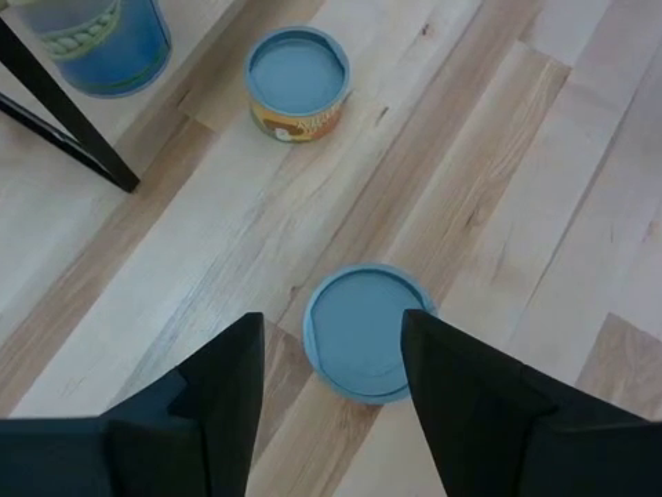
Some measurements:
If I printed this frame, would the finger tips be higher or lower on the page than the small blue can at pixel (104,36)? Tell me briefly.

The finger tips are lower in the frame.

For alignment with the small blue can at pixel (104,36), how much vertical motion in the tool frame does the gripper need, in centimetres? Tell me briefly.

8.0 cm up relative to the gripper axis.

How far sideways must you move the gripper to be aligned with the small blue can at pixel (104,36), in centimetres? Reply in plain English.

Roughly 10.0 cm to the left for the small blue can at pixel (104,36).

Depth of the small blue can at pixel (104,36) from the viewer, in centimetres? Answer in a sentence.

The depth is 21.1 cm.

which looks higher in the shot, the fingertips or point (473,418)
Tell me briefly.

In the shot, the fingertips appear higher than point (473,418).

